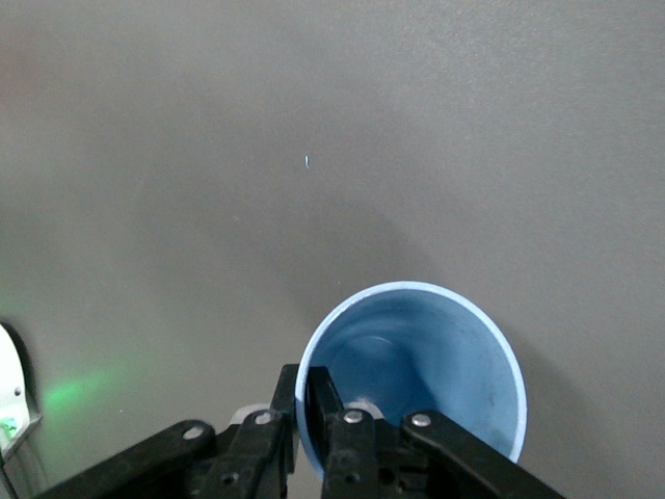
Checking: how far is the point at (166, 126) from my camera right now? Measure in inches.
13.3in
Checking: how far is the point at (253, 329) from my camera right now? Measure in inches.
12.2in
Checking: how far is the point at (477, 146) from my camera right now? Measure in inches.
8.5in
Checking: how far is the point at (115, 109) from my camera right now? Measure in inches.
14.7in
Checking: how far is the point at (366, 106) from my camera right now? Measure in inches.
9.7in
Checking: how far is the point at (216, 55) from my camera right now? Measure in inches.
11.9in
